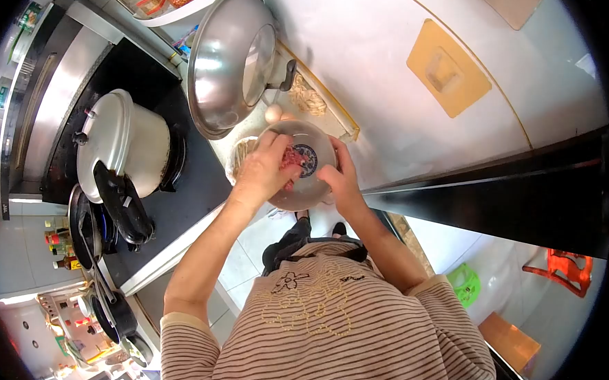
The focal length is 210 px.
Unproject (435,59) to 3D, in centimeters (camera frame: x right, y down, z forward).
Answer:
(10.9, -10.4, 12.3)

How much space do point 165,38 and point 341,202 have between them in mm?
692

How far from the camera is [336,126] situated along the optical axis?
0.492m

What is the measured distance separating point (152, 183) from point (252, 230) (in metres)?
0.943

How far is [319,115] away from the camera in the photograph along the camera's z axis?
492mm

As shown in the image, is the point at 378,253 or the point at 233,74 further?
the point at 378,253

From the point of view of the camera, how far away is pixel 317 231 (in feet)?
4.166

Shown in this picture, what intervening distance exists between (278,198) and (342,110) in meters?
0.246

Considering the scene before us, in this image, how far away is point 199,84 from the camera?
25.8 centimetres

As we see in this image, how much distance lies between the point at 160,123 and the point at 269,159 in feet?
1.099

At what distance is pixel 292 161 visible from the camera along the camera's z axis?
382mm

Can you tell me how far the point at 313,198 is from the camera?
0.398 m

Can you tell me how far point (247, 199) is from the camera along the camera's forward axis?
288mm

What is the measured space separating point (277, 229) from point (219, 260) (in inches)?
39.58

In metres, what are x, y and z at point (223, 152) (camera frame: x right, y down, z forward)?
(-0.215, -0.100, 0.526)

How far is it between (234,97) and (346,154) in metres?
0.219

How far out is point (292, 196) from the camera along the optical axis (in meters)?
0.390

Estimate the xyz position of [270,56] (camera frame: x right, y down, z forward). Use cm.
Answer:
(-7.4, -30.2, 40.8)

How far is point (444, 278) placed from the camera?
0.266 metres
